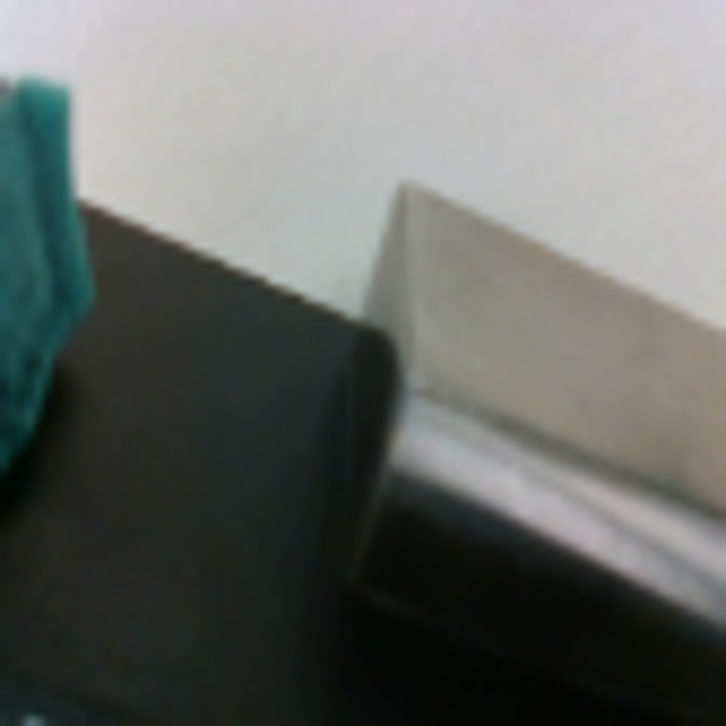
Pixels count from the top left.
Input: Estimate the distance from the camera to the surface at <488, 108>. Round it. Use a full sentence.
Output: Measured from the camera, the surface at <488, 108> is 14 in away.
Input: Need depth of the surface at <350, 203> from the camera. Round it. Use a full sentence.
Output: Measured from the camera, the surface at <350, 203> is 15 in away.
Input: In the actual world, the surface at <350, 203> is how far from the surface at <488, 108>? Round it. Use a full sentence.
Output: The 3D distance between the surface at <350, 203> and the surface at <488, 108> comes to 4 in.
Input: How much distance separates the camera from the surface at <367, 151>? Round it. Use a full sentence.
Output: The surface at <367, 151> appears at a camera distance of 14 in.
